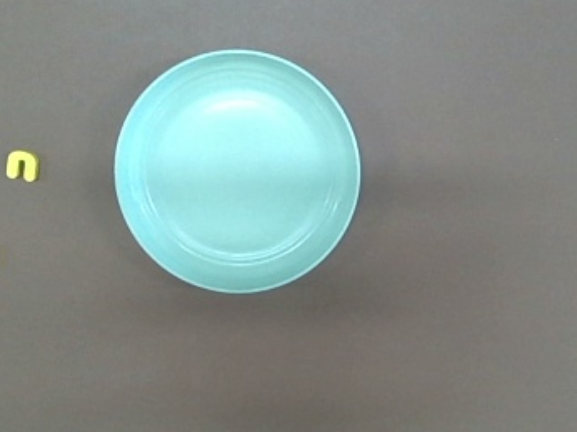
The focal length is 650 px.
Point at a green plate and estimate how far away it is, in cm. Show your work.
Position in the image: (237, 172)
Opposite edges: (114, 171), (361, 171)
Apparent span = 361 - 114 = 247 px
True span ≈ 19.8 cm
Depth = focal length * true span / apparent span = 650 * 19.8 / 247 = 52.1 cm
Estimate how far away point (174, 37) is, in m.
0.52
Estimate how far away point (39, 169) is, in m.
0.54
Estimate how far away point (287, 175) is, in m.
0.54
